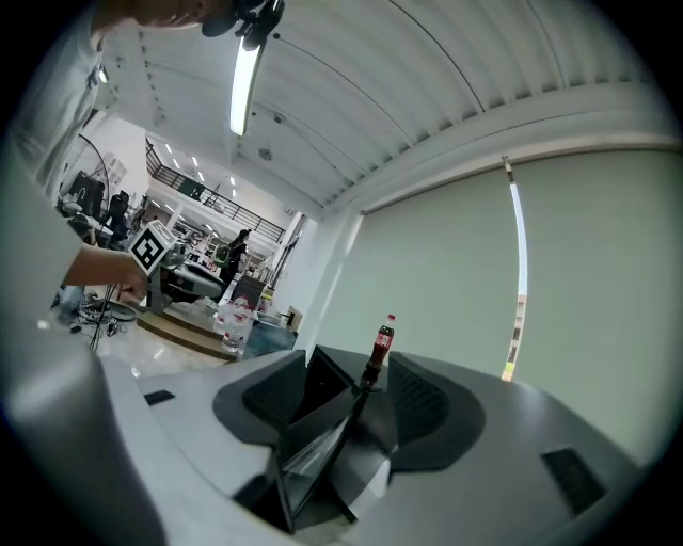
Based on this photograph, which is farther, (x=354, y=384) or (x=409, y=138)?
(x=409, y=138)

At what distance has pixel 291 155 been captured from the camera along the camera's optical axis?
6.335 ft

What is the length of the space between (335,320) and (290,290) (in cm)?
137.2

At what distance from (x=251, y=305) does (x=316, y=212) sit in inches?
85.33

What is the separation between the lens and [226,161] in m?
2.025

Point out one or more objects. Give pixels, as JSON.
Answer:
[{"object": "door", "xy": [311, 458]}]

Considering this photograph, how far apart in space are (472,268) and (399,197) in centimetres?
117.3

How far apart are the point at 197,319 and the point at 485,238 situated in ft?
11.461

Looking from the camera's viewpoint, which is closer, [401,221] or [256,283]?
[401,221]

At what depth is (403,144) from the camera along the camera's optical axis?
133.9cm

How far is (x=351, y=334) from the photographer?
1.422 meters

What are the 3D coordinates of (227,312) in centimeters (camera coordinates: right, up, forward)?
(-171.0, -56.0, 199.3)

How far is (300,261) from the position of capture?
3.015 m

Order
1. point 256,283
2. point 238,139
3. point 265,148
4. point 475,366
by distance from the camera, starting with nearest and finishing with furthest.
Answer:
point 475,366, point 265,148, point 238,139, point 256,283

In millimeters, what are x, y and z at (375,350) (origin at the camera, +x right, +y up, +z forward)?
(115, -301, 597)

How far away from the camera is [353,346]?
1.339m

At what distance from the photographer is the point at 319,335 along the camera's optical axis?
71.90 inches

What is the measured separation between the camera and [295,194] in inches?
107.65
